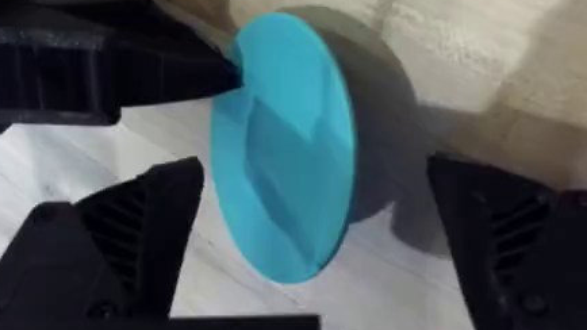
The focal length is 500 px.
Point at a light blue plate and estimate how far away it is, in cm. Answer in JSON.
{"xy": [283, 141], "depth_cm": 21.1}
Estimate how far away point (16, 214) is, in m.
0.45
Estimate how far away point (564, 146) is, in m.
0.18
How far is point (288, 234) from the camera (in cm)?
21.1
